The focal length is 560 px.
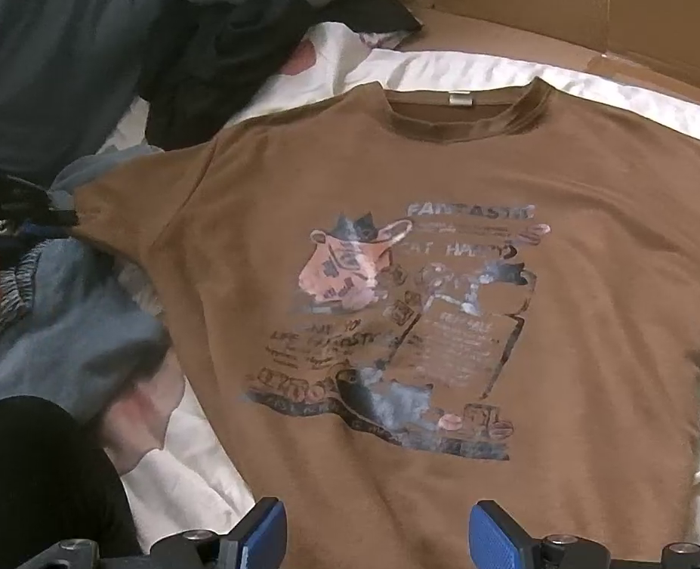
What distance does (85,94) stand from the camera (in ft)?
2.337

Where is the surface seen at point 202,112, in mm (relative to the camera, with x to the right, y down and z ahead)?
(-182, -217, 667)

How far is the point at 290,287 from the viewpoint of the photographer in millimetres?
501

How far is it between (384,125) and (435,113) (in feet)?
0.184

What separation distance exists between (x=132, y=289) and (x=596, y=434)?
1.490ft

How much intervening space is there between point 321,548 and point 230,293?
0.824 ft

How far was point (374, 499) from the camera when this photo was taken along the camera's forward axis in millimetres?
332

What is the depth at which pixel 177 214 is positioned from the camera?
576 mm

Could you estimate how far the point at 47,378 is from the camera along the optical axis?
46.7cm

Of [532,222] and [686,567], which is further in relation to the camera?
[532,222]

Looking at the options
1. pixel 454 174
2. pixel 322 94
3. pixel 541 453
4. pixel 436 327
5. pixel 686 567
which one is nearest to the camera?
pixel 686 567

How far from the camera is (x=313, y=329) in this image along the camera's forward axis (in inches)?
18.36

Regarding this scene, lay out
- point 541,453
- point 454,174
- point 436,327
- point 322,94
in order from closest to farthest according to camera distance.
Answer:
point 541,453 → point 436,327 → point 454,174 → point 322,94

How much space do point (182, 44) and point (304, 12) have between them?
0.566 ft

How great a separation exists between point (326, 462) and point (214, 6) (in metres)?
0.638

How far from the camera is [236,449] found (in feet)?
1.224

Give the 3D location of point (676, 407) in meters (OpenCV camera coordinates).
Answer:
(0.220, 0.076, 0.330)

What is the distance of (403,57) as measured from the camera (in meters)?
0.684

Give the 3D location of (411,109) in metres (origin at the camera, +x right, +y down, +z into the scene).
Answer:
(0.065, -0.194, 0.602)

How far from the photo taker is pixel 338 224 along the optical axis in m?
0.530

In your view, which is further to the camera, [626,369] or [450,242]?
[450,242]

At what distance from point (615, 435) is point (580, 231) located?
18.8 centimetres

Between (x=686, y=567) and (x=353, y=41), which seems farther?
(x=353, y=41)
